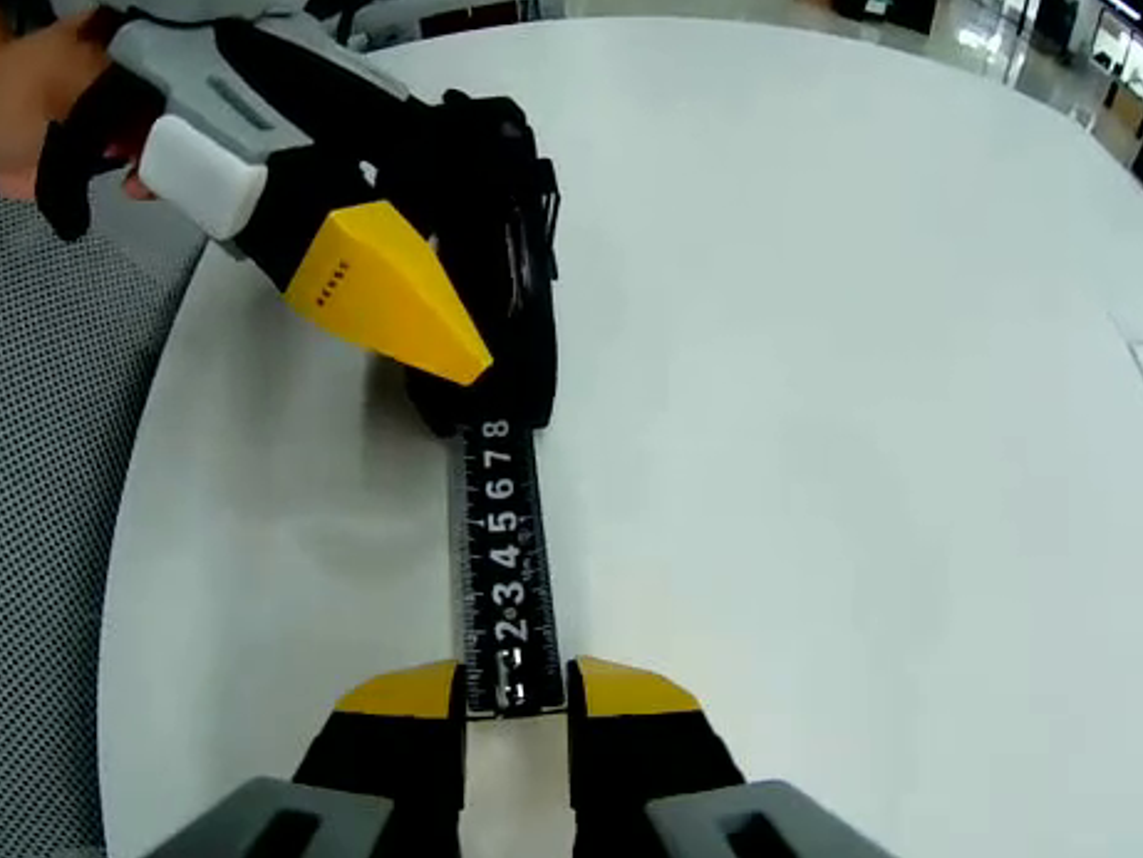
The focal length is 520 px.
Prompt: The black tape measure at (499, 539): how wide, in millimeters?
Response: 22 millimeters.

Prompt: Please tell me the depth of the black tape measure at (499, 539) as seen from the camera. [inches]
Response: 5.2 inches.

